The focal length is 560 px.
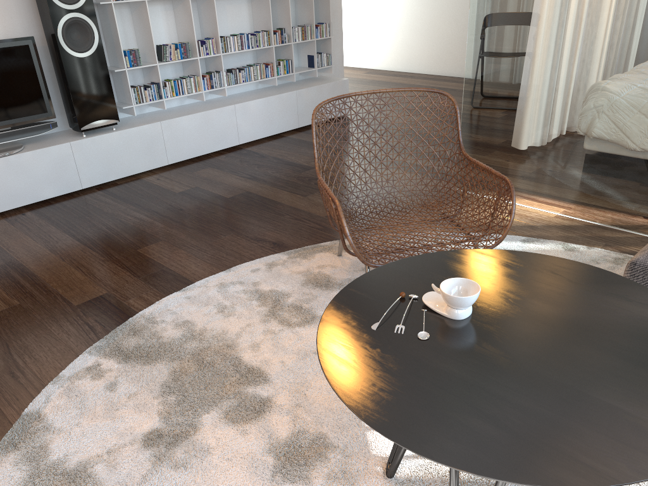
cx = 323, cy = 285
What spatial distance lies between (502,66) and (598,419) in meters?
2.37

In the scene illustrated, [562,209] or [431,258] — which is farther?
[562,209]

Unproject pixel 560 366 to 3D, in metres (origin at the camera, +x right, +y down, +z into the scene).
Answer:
(0.48, 0.16, 1.12)

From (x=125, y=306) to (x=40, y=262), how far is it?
28.7 inches

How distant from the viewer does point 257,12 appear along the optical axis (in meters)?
4.48

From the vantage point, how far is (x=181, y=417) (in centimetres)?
172

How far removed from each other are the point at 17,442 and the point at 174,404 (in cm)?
46

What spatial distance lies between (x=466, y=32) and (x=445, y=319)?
607 cm

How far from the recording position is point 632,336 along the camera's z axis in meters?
1.20

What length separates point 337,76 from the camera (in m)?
5.41

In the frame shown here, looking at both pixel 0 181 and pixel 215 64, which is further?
pixel 215 64

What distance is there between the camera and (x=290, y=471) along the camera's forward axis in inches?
59.6

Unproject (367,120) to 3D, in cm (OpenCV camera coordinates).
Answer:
(39, -147, 500)

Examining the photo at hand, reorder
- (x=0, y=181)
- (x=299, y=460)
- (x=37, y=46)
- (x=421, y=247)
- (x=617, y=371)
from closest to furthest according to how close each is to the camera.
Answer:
(x=617, y=371), (x=299, y=460), (x=421, y=247), (x=0, y=181), (x=37, y=46)

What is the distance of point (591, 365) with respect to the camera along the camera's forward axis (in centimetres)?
112

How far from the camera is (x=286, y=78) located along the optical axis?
4.82m

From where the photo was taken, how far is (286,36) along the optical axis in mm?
4585

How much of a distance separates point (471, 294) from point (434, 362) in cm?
24

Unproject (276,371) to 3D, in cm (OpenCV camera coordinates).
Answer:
(-16, 29, 190)

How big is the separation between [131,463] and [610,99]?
251 cm

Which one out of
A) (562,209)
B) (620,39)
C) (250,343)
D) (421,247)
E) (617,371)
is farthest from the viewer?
(562,209)

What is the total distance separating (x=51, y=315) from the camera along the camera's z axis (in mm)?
2306
